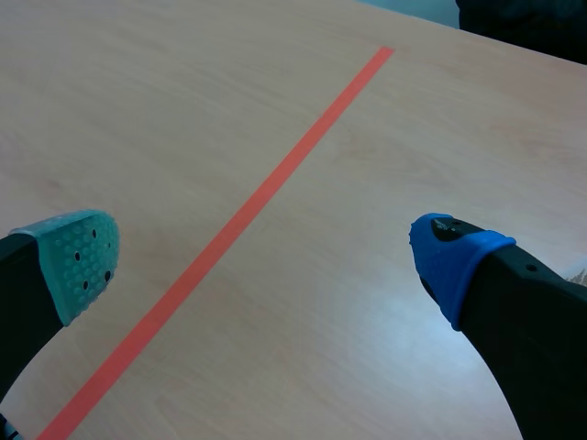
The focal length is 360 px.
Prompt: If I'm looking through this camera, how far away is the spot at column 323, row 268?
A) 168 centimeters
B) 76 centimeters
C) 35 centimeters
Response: C) 35 centimeters

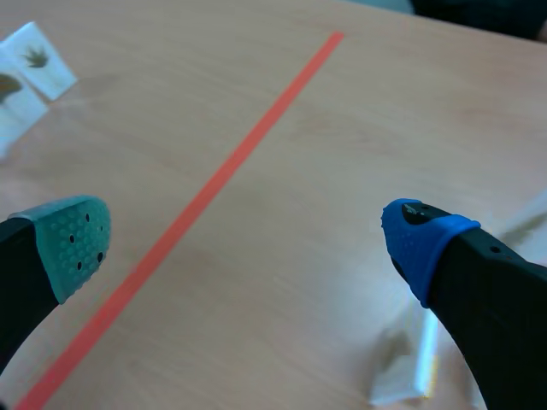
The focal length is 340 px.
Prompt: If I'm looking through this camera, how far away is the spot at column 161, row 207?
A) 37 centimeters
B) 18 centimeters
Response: A) 37 centimeters

